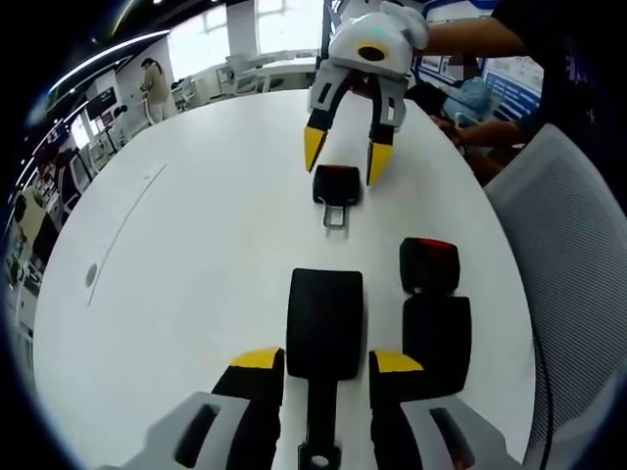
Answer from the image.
Is the surface at (472, 173) out past 4.7 in from the camera? (yes/no)
Yes.
How far is the surface at (397, 268) to the surface at (490, 332)?
4.8 in.
Depth reading at the surface at (293, 109)?
15.8 in.
Compare the surface at (299, 414) with the surface at (397, 268): which one is closer to the camera?
The surface at (299, 414).
Looking at this photo, what's the depth of the surface at (203, 113)?
18.7 in.
